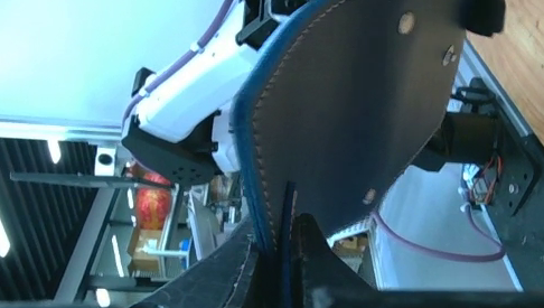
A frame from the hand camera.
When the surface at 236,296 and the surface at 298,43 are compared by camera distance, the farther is the surface at 298,43.
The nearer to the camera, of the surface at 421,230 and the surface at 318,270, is the surface at 318,270.
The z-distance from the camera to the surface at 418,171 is 33.1 inches.
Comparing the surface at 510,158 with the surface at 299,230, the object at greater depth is the surface at 510,158.
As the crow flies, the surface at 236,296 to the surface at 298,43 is 2.3 inches.
